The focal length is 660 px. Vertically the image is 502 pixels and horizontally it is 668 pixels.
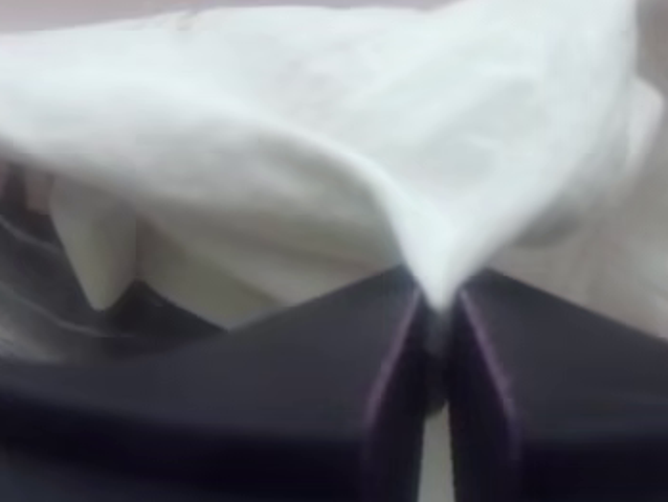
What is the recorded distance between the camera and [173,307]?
0.223 meters

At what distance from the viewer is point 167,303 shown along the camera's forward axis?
0.735ft

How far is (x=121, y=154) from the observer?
0.150 meters

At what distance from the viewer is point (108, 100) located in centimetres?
15.3

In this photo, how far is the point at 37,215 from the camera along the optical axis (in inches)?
10.74

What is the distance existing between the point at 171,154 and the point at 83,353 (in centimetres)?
13.6

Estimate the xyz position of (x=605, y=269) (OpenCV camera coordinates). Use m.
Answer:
(0.065, 0.006, 0.151)

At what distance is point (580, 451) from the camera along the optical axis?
3.9cm

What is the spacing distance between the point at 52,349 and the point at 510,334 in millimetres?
238

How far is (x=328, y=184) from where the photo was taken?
0.415ft

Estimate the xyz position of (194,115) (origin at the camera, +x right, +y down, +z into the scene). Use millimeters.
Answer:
(-31, -29, 142)

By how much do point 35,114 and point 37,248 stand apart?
123mm

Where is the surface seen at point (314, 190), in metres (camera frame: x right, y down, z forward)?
(-0.004, -0.012, 0.128)

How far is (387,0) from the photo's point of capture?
201 millimetres

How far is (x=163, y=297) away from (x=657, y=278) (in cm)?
15.7

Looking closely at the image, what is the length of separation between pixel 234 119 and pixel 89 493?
10.5 cm

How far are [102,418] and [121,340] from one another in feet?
0.669

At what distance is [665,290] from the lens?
0.492ft
